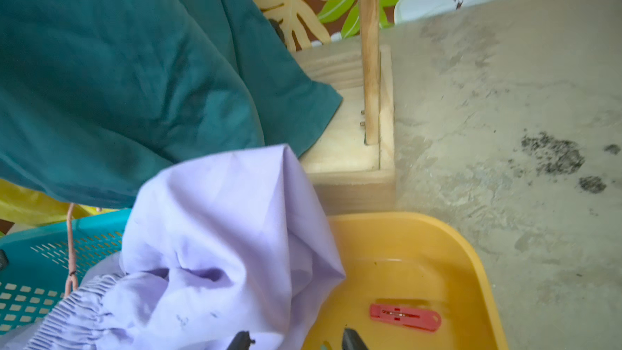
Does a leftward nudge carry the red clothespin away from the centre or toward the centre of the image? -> toward the centre
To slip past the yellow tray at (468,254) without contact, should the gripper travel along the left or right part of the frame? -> left
